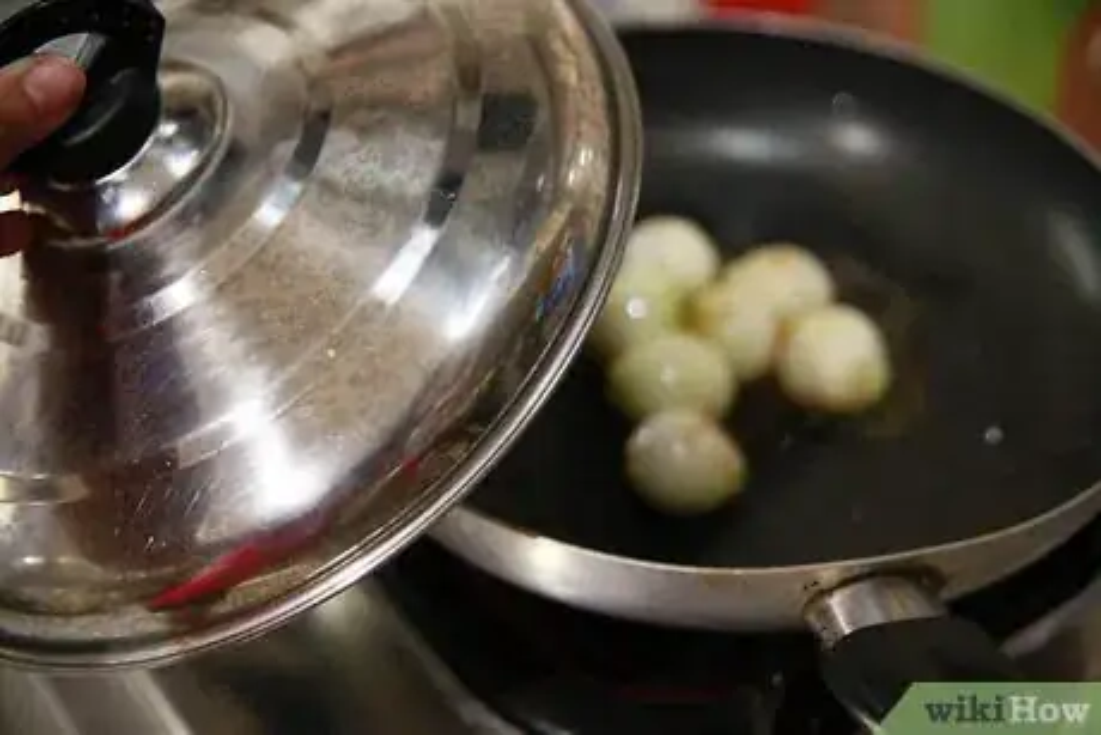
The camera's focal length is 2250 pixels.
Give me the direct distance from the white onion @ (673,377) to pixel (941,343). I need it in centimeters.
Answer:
10.3
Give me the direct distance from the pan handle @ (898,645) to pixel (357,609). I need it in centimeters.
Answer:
18.6
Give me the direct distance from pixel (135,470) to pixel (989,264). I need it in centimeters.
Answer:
34.2
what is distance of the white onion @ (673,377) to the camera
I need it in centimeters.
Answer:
71.8
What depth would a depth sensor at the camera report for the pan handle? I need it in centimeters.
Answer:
58.6
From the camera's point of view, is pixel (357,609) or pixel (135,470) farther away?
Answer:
pixel (357,609)
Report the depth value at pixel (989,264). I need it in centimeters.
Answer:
79.0
